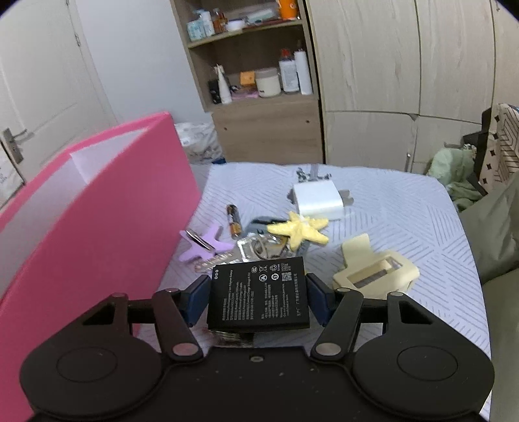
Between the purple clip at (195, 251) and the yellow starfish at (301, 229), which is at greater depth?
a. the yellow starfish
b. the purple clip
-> b
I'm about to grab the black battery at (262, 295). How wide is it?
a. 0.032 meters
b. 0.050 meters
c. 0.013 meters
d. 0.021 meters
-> b
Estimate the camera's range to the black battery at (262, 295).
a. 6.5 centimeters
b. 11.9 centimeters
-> b
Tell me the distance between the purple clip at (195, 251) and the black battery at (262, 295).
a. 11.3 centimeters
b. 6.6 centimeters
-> a
